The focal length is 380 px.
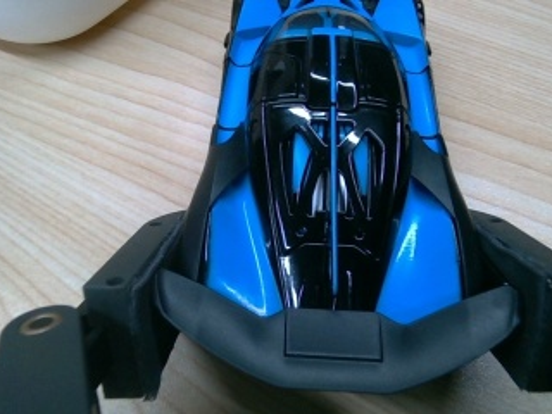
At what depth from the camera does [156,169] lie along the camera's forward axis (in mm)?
126

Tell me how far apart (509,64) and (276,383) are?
155 mm

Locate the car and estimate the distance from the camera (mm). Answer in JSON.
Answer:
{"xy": [330, 130], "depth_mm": 79}

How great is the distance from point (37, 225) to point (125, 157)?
3.3 centimetres

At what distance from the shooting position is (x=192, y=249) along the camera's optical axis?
0.073 m

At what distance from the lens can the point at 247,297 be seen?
68mm

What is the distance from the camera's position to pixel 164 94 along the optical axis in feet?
0.471

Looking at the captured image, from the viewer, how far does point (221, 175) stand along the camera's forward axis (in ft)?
0.260

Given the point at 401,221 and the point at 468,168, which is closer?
the point at 401,221

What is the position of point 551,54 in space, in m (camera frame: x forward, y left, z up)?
(0.149, -0.113, 0.063)

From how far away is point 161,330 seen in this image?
7.2 centimetres

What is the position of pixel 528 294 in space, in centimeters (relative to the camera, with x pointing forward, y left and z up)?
(6.3, -4.4, -1.5)

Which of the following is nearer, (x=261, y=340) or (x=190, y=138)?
(x=261, y=340)

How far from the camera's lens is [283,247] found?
7.1cm

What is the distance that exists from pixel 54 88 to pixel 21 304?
0.280 feet

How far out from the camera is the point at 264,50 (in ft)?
0.317
